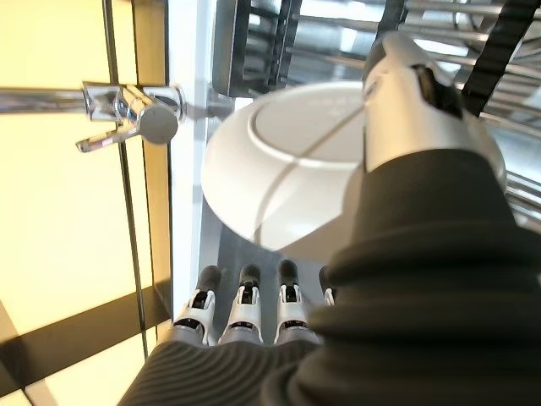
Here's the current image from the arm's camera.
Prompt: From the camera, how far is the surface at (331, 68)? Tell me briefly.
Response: The distance from the camera to the surface at (331, 68) is 24.9 cm.

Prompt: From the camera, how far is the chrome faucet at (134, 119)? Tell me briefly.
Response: The distance from the camera to the chrome faucet at (134, 119) is 24.1 cm.

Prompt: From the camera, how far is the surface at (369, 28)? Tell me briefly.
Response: The distance from the camera to the surface at (369, 28) is 21.9 cm.

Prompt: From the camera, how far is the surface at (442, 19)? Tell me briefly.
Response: The distance from the camera to the surface at (442, 19) is 17.7 cm.

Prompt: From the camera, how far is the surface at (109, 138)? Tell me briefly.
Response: The distance from the camera to the surface at (109, 138) is 23.0 cm.

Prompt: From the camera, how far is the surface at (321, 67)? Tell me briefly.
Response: The distance from the camera to the surface at (321, 67) is 25.6 cm.

